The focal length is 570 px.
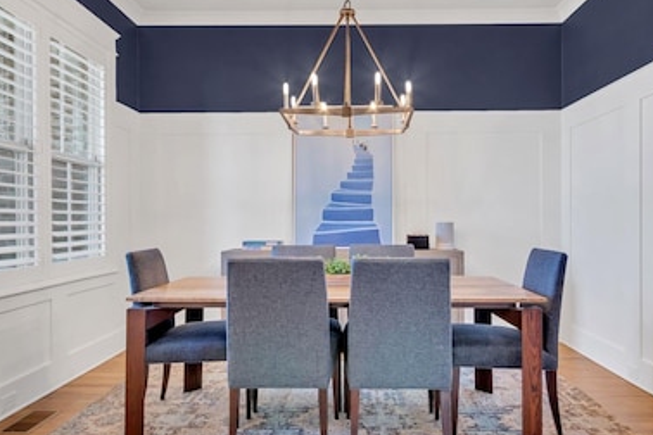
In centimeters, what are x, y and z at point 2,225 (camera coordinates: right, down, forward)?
(-171, 4, 309)

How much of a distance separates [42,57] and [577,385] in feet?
12.9

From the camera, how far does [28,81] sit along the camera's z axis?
3.46m

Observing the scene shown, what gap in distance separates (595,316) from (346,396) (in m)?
2.26

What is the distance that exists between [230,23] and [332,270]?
2.87 m

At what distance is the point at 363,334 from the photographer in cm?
245

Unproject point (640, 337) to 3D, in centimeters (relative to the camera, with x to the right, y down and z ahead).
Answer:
(200, 77, 356)

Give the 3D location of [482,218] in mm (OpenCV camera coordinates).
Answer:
(1412, 8, 5076)

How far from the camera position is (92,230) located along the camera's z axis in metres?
4.29

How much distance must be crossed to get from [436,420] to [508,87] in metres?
3.23

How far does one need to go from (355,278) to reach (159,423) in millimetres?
1414

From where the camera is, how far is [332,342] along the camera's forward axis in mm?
2789

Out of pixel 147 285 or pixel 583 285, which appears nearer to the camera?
pixel 147 285

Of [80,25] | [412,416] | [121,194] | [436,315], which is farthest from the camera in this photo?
[121,194]

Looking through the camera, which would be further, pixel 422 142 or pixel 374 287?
pixel 422 142

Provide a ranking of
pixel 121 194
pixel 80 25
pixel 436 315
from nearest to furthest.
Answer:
pixel 436 315 → pixel 80 25 → pixel 121 194

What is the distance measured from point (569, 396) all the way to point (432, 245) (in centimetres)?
187

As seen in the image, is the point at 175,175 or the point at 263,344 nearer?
the point at 263,344

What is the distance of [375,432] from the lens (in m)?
2.84

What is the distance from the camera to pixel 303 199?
510 centimetres

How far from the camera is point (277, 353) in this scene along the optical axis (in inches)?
97.8

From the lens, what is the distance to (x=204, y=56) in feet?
16.9

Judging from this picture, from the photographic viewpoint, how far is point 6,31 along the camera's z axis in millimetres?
3211
